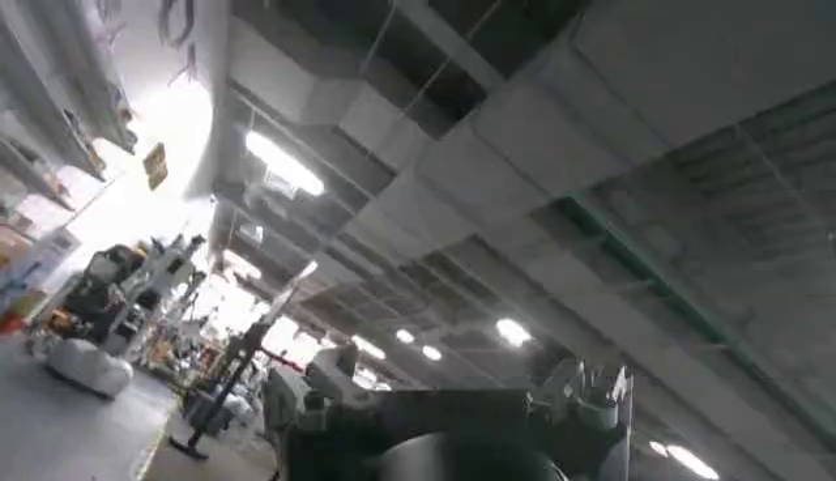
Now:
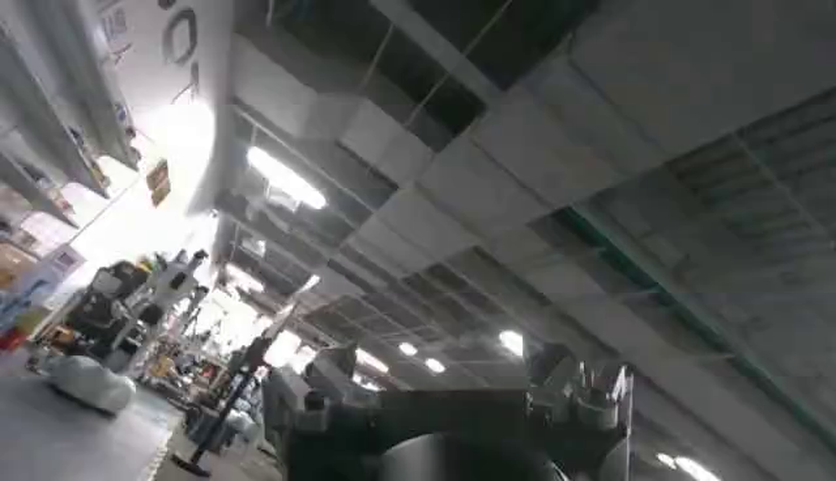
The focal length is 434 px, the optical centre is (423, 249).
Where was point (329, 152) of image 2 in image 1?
[328, 138]
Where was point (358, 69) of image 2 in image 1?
[358, 54]
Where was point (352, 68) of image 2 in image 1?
[351, 53]
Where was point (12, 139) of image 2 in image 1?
[5, 119]
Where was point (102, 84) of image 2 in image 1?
[97, 64]
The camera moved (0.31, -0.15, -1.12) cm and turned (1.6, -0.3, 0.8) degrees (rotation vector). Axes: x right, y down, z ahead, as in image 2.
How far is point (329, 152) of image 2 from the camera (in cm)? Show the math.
Same point in image 1: (328, 138)
Lens distortion: small
Corrected for the turn = (328, 138) rotated by (-1.6, 0.3, -0.8) degrees = (330, 152)
Disparity in x = 330 - 329 = 1 px, too small to triangulate
Depth by eye ~ 580.3 cm
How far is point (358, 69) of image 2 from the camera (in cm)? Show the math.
Same point in image 1: (358, 54)
Lens distortion: small
Corrected for the turn = (358, 54) rotated by (-1.6, 0.3, -0.8) degrees = (358, 69)
Disparity in x = 358 - 358 = 0 px, too small to triangulate
Depth by eye ~ 467.0 cm
